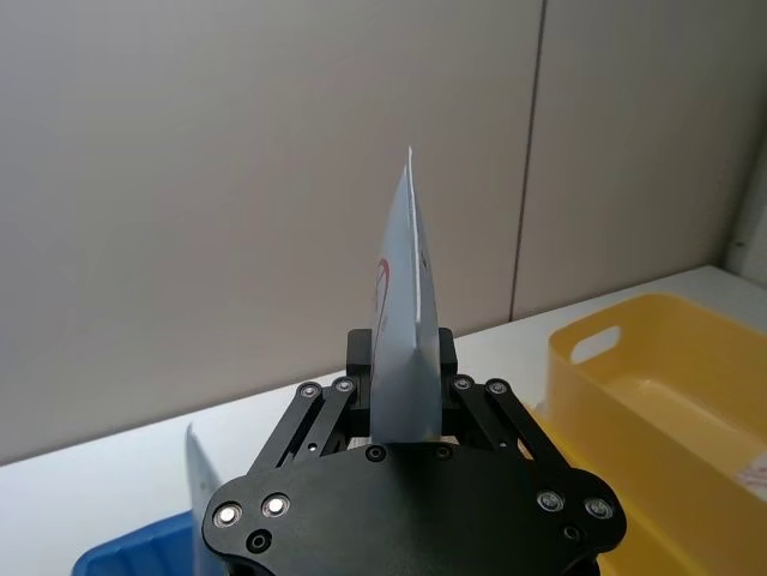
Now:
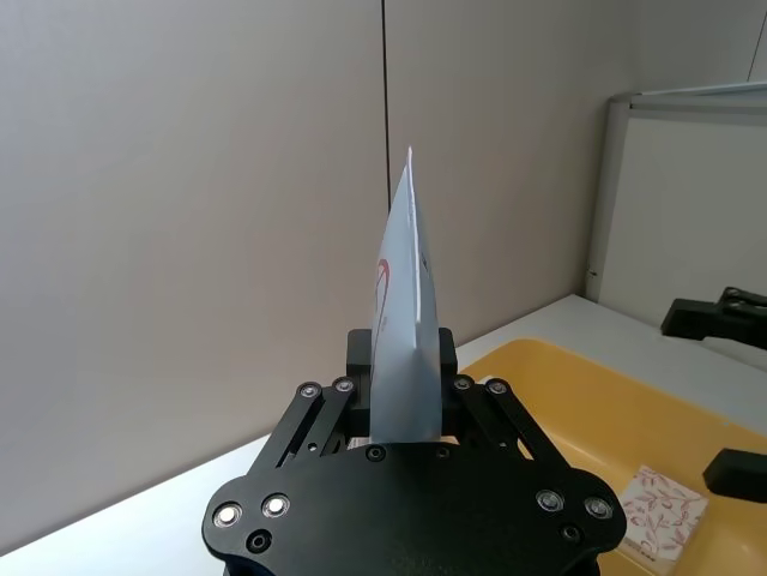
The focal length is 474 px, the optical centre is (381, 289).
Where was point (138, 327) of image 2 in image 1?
[291, 242]
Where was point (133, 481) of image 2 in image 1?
[271, 382]
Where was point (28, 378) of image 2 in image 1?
[203, 275]
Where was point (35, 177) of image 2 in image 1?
[227, 94]
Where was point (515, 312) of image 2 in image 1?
[641, 277]
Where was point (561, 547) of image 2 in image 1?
on the gripper
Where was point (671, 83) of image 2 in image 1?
out of view
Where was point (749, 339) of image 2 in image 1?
out of view
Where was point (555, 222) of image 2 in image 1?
[701, 183]
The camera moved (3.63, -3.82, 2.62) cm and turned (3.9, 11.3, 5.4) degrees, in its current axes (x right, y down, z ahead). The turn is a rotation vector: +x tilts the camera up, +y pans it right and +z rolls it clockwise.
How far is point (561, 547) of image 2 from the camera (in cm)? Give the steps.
Same point in image 1: it moves with the camera, so can't triangulate
Estimated depth ~ 10.3 cm
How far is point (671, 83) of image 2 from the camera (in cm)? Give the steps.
Same point in image 1: out of view, so can't triangulate
Estimated depth ~ 82.6 cm
